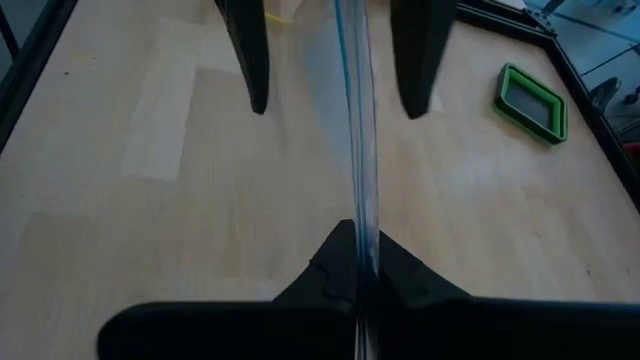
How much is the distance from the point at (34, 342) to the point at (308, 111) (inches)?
11.0 inches.
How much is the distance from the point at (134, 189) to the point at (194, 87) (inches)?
4.7 inches.
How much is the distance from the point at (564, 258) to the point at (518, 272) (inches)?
3.1 inches.
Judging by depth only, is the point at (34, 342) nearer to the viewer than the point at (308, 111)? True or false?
True.
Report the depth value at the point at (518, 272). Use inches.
13.1 inches.
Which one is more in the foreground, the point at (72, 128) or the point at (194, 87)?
The point at (72, 128).
